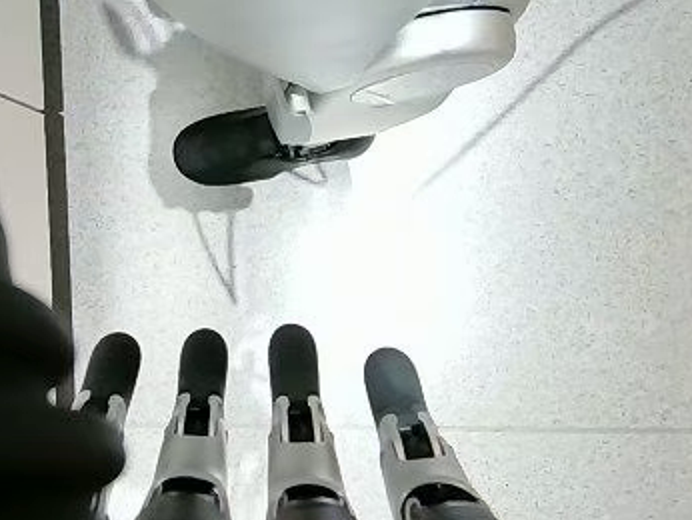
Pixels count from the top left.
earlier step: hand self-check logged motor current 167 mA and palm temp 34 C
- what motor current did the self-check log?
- The self-check logged a motor current of 167 mA.
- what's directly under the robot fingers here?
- a pale speckled floor
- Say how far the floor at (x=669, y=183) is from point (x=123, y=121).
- 482 mm
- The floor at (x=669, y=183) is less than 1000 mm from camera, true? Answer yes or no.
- yes
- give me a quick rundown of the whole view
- The camera looks down at a pale speckled floor with a dark strip along the left side and a bright glare in the middle. Four gray fingers with dark rounded tips reach up from the bottom edge, and a blurry black shape sits at the lower left. At the top there's a smooth light gray robot part with a black rounded tip below it, casting shadows on the floor.
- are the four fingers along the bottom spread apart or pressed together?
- They're spread apart, with gaps between the tips.
